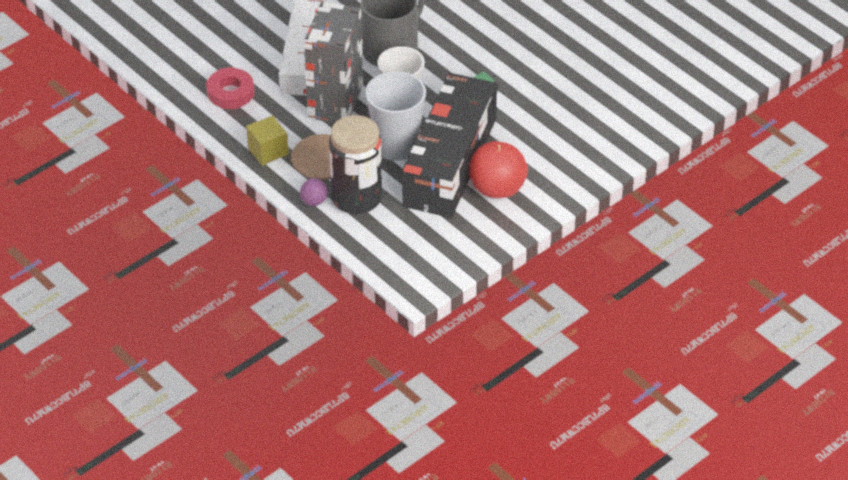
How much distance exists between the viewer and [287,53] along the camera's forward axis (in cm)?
367.2

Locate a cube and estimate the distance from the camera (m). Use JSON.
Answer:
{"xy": [267, 140], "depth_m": 3.539}

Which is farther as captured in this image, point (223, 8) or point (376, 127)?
point (223, 8)

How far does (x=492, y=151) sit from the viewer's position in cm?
347.7

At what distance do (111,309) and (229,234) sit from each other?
0.284 meters

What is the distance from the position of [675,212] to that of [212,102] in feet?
4.384

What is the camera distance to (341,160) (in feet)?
11.217

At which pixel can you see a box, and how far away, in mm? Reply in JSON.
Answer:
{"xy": [449, 145], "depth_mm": 3487}

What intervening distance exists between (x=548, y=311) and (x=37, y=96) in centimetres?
116.7

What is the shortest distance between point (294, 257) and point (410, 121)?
1.163 metres

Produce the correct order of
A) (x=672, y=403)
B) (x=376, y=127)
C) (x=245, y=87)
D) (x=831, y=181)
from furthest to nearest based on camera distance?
(x=831, y=181) → (x=672, y=403) → (x=245, y=87) → (x=376, y=127)

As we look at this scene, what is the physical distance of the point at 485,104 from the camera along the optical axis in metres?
3.545

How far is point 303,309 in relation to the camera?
14.901 ft

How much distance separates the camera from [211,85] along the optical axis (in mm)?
3656

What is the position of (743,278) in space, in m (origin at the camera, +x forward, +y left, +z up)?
(4.595, -0.600, -0.072)

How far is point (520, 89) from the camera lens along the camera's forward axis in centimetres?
367.8

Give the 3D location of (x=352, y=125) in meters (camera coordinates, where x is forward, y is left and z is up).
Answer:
(3.429, 0.100, 0.160)

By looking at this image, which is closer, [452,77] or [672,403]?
[452,77]

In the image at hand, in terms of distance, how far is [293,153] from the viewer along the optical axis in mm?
3578
